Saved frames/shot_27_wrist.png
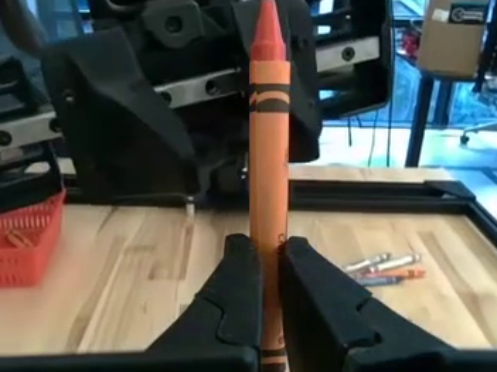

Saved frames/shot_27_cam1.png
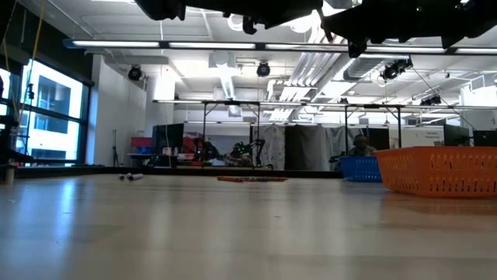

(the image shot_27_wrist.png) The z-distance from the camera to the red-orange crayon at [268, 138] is 10.1 cm.
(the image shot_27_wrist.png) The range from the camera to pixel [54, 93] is 14.8 cm.
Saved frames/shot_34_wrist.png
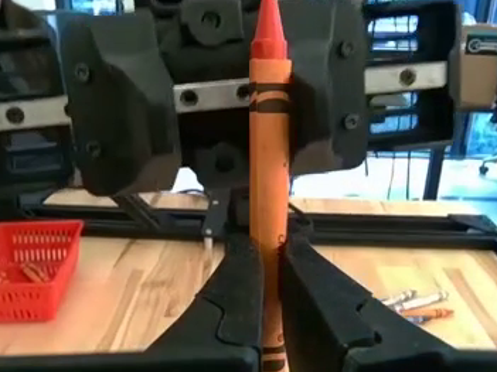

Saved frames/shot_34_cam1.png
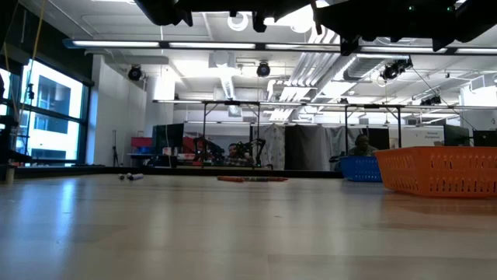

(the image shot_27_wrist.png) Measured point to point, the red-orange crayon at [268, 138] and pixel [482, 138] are 405.5 cm apart.
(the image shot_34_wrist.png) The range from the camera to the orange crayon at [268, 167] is 9.9 cm.
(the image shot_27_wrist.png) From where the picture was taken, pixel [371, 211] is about 70.3 cm away.
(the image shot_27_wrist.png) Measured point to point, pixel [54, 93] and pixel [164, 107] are 4.2 cm apart.
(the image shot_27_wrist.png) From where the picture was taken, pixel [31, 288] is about 50.4 cm away.
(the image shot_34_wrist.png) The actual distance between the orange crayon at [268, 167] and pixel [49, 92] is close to 10.4 cm.
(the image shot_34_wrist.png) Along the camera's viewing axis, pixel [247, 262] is 8.9 cm out.
